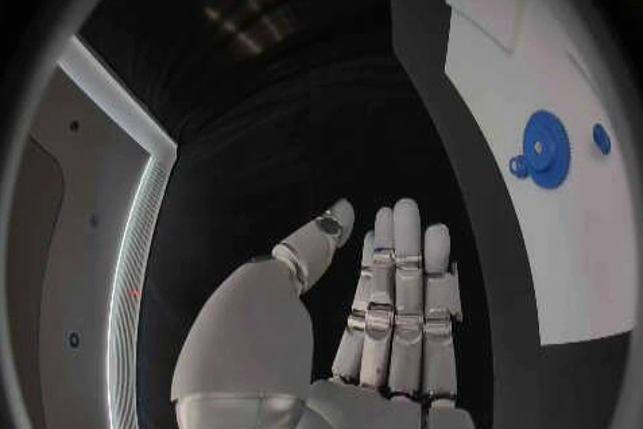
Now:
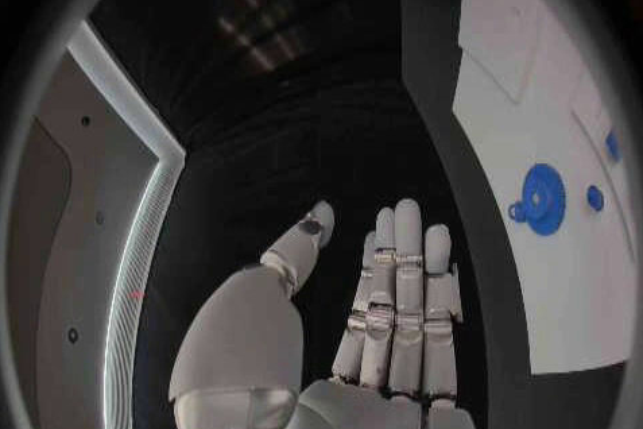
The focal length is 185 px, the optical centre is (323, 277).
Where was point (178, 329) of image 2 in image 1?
[178, 324]
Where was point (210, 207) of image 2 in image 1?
[204, 197]
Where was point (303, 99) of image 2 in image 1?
[293, 80]
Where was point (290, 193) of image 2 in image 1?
[282, 175]
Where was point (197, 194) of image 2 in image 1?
[190, 187]
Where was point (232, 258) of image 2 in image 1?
[227, 246]
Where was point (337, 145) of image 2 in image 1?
[329, 122]
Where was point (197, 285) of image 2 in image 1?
[194, 277]
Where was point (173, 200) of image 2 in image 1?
[166, 194]
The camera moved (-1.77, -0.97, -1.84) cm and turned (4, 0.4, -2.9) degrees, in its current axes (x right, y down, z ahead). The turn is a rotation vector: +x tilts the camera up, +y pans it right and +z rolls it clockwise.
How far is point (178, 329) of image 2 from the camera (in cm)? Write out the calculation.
Match in image 1: (178, 324)
Lens distortion: too large to triangulate
Depth by eye ≈ 86.9 cm
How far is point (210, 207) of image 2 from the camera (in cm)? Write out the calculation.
Match in image 1: (204, 197)
Lens distortion: too large to triangulate
Depth by eye ≈ 101.0 cm
